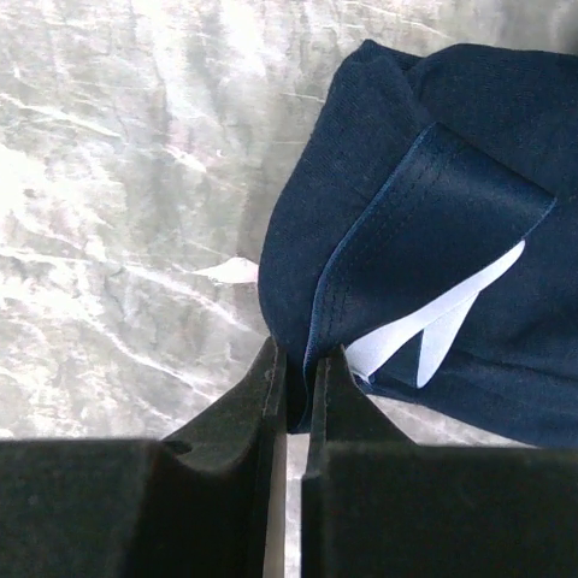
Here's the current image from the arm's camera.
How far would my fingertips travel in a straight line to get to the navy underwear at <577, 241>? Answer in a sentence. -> Distance is 79 millimetres.
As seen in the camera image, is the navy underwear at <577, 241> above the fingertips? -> Yes.
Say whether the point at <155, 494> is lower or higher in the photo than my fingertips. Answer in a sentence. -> The point at <155, 494> is lower in the photo.
